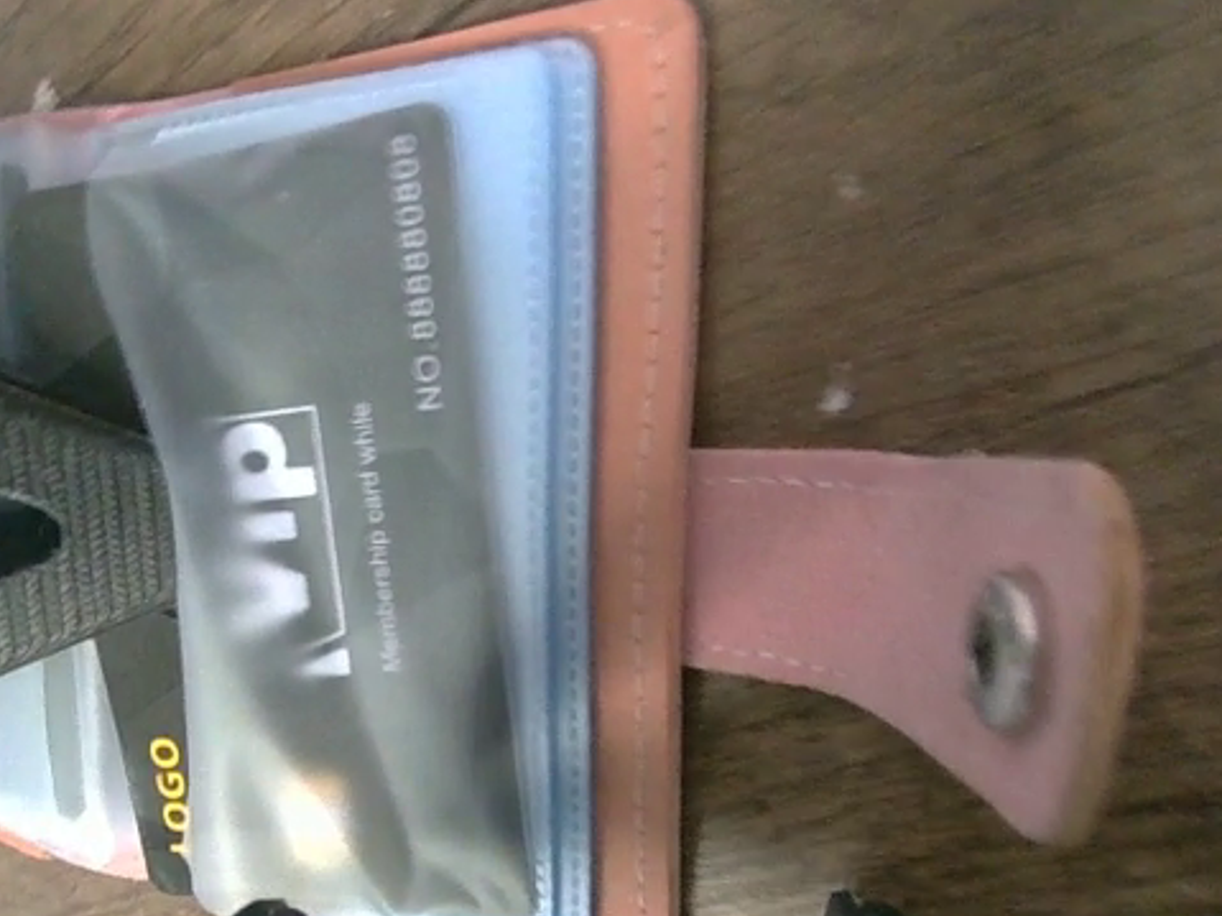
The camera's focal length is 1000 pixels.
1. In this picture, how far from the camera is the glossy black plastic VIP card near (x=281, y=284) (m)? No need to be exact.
0.11 metres.
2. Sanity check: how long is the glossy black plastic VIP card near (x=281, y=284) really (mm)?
84 millimetres.
